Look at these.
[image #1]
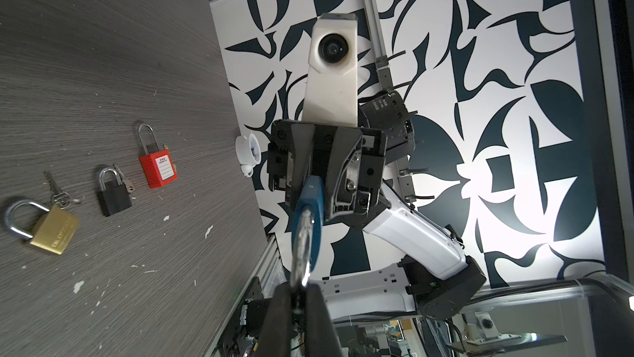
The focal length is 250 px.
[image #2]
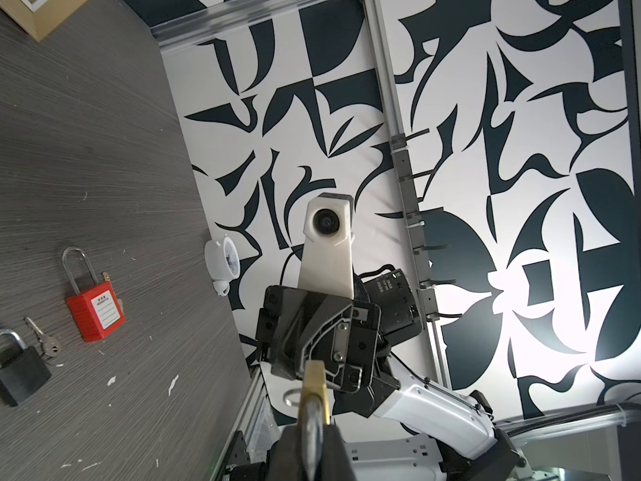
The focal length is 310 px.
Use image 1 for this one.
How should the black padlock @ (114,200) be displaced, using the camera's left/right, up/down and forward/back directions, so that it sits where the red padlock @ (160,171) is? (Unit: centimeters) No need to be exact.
right by 2, up by 3, forward by 7
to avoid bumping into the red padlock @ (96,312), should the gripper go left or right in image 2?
right
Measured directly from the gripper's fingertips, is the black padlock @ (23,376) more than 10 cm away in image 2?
Yes.
